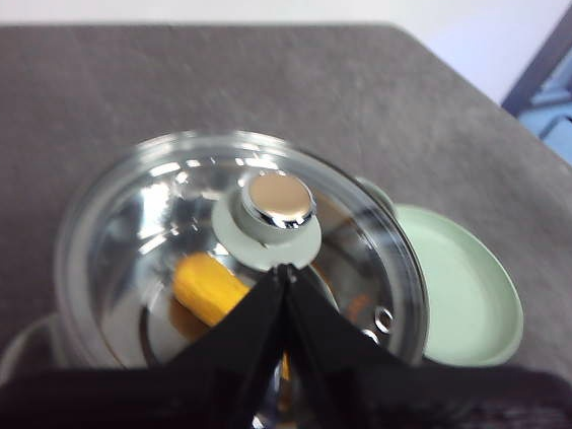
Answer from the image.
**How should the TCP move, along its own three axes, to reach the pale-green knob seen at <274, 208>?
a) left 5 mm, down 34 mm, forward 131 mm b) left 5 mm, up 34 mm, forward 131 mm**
a

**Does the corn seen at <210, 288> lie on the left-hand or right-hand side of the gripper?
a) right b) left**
b

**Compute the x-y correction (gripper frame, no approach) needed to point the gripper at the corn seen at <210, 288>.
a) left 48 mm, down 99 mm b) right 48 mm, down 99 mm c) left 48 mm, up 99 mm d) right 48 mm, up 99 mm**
a

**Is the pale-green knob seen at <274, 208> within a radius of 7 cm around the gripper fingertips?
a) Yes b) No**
b

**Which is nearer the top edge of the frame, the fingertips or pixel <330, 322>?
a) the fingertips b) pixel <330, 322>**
a

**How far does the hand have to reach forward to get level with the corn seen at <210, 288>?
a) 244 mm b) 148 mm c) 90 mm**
b

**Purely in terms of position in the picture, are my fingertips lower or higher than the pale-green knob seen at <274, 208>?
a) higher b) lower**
b

